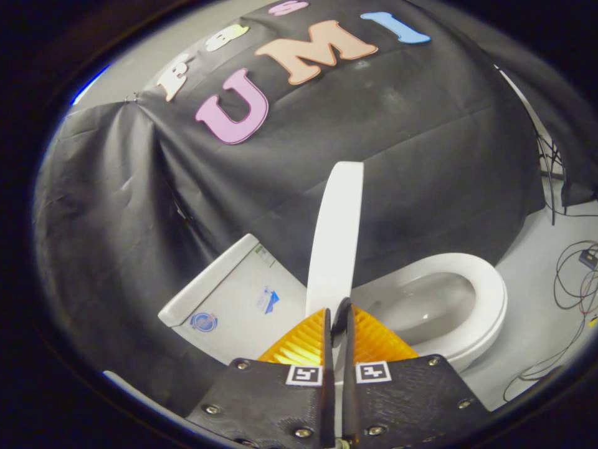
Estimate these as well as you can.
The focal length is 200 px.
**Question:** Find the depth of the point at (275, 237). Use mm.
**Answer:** 877 mm.

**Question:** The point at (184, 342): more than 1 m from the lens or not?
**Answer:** No.

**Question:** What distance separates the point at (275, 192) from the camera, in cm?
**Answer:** 78.0 cm.

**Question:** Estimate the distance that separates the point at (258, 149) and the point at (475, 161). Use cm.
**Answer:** 79.0 cm.

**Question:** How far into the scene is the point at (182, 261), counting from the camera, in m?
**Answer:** 0.631 m.

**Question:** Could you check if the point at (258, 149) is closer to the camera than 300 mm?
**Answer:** No.

